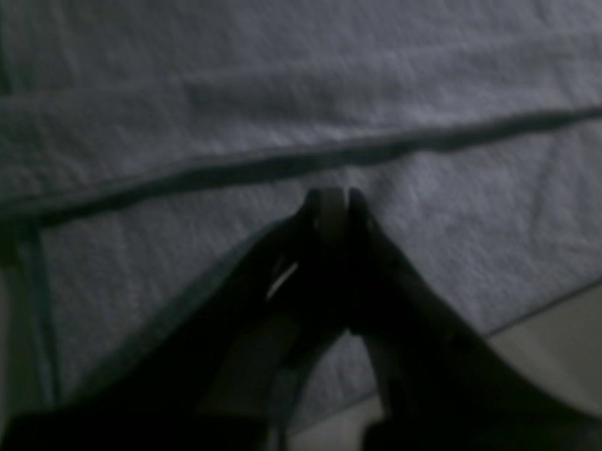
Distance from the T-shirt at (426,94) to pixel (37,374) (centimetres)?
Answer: 17.2cm
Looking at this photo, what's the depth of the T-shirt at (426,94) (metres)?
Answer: 0.145m
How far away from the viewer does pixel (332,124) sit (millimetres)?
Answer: 135mm
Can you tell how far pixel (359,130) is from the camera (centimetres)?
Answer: 13.7cm
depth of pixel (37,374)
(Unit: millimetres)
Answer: 108mm
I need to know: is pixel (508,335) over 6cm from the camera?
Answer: Yes
